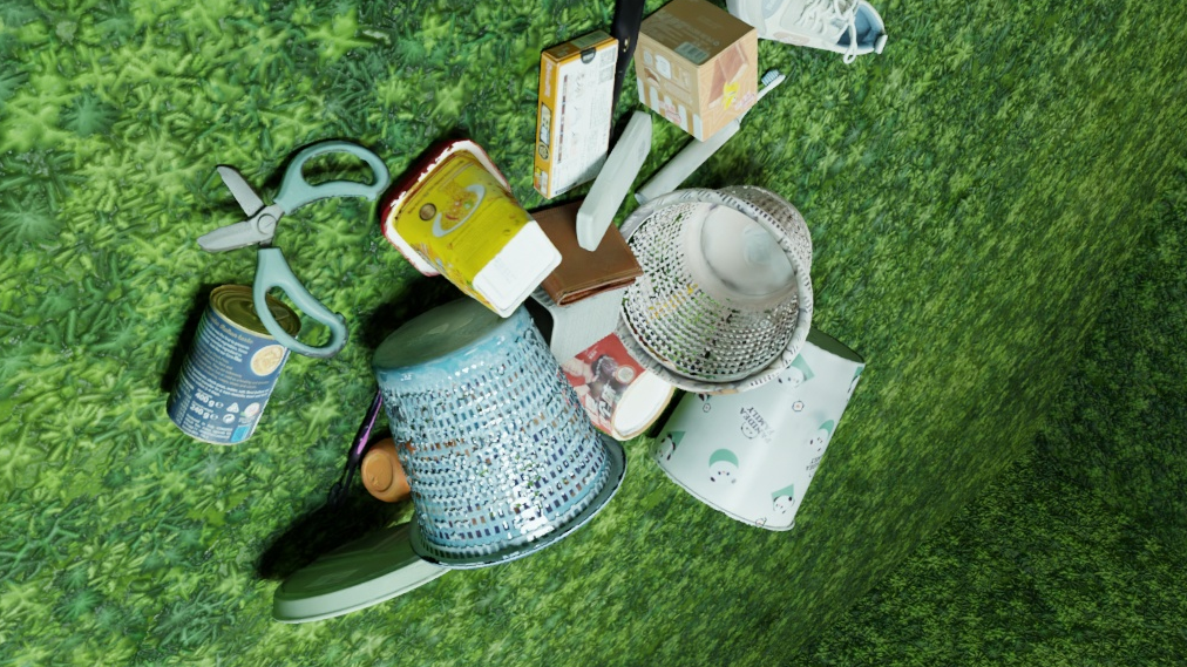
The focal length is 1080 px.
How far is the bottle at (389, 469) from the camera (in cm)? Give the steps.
Edge pixels: (380, 439), (406, 500)
Real size parallel to the image plane ≈ 7.1 cm
Size in pixels = √((406 - 380)² + (500 - 439)²) = 66 px
Distance from the camera = focal length · real size / size in pixels = 1080 · 7.1 / 66 = 116.2 cm
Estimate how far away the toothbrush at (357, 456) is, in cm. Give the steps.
Edge pixels: (381, 393), (329, 507)
Real size parallel to the image plane ≈ 12.7 cm
Size in pixels = √((381 - 329)² + (507 - 393)²) = 125 px
Distance from the camera = focal length · real size / size in pixels = 1080 · 12.7 / 125 = 109.7 cm
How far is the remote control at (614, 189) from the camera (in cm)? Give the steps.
Edge pixels: (650, 114), (578, 244)
Real size parallel to the image plane ≈ 14.8 cm
Size in pixels = √((650 - 578)² + (244 - 114)²) = 149 px
Distance from the camera = focal length · real size / size in pixels = 1080 · 14.8 / 149 = 107.3 cm
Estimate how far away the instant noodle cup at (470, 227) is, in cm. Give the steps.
Edge pixels: (410, 167), (530, 293)
Real size parallel to the image plane ≈ 15.2 cm
Size in pixels = √((530 - 410)² + (293 - 167)²) = 174 px
Distance from the camera = focal length · real size / size in pixels = 1080 · 15.2 / 174 = 94.3 cm
